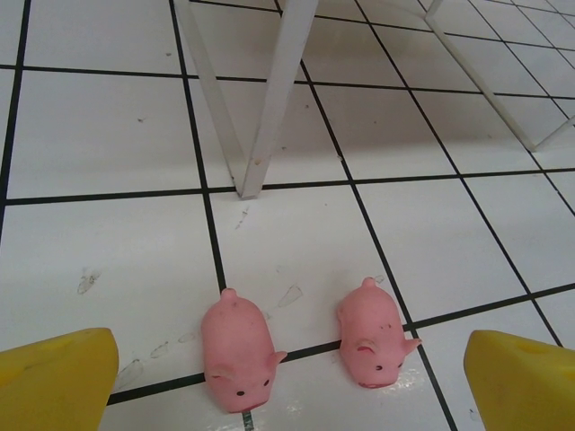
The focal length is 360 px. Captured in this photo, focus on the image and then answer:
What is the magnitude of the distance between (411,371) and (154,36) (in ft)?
0.940

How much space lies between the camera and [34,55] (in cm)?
22.6

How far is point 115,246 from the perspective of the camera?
0.582 ft

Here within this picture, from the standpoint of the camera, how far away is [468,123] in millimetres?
324

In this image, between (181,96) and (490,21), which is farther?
(490,21)

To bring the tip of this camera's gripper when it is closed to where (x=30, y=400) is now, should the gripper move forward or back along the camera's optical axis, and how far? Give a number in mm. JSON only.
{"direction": "back", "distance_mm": 29}

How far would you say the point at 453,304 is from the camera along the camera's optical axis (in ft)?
0.704

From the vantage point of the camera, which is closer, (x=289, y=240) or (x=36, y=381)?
(x=36, y=381)

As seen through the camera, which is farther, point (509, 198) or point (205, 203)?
point (509, 198)

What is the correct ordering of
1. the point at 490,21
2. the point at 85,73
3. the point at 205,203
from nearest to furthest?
the point at 205,203 < the point at 85,73 < the point at 490,21

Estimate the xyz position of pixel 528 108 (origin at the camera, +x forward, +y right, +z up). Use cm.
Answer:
(37.1, 25.6, 11.5)

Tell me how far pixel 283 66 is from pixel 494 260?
0.199 m

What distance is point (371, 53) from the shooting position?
0.340 m

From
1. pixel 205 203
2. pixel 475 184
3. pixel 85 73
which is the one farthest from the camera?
pixel 475 184

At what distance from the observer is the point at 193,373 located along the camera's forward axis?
158 millimetres

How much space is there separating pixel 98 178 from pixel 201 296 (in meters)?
0.088

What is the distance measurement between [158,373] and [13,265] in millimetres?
83

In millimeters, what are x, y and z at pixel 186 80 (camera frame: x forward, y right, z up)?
(253, -71, 98)

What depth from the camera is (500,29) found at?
46.1 centimetres

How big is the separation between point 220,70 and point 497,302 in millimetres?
251

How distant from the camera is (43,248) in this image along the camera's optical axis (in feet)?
0.550

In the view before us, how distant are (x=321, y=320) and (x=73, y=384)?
0.129 meters

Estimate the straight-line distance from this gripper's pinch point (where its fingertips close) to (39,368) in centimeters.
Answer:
5.6

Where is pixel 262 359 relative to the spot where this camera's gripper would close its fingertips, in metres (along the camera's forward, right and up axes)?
(0.051, -0.011, -0.024)

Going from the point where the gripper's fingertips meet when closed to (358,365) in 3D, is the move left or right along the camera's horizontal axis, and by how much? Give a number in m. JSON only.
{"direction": "right", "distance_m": 0.032}

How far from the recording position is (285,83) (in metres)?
0.147

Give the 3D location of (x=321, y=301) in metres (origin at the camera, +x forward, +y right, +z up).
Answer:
(0.192, 0.019, -0.045)
